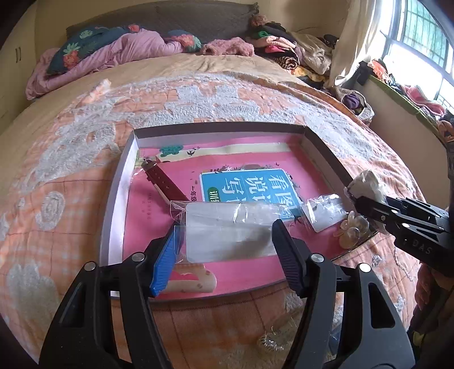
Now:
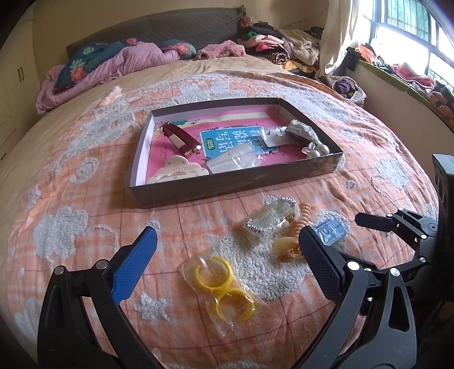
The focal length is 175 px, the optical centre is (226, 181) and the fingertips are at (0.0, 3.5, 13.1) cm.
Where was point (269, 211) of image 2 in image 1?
[290, 324]
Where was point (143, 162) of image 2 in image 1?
[117, 221]
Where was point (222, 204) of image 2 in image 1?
[230, 309]
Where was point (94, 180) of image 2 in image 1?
[60, 232]
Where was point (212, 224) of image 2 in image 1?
[217, 336]
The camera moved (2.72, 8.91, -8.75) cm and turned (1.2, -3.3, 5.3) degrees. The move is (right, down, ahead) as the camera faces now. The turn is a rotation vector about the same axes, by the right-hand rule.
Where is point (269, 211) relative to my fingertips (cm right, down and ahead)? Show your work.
In image 1: (290, 324)
Lens distortion: too large to triangulate
Depth ≈ 18.9 cm
Right of the camera ≈ 4.7 cm
Down from the camera ≈ 3.4 cm
From the fingertips = (right, down, depth) - fingertips = (4.7, 3.4, 18.9) - (0.0, 3.5, 13.1) = (4.7, -0.1, 5.8) cm
If I closed now, would that point be between the fingertips? no
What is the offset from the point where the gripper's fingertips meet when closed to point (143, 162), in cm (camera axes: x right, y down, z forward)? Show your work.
In image 1: (117, 221)
Lens distortion: too large to triangulate
Depth ≈ 24.2 cm
Right of the camera ≈ -12.6 cm
Down from the camera ≈ -2.8 cm
From the fingertips = (right, down, depth) - fingertips = (-12.6, -2.8, 24.2) - (0.0, 3.5, 13.1) = (-12.6, -6.3, 11.1) cm
If I closed now, would that point be between the fingertips? no
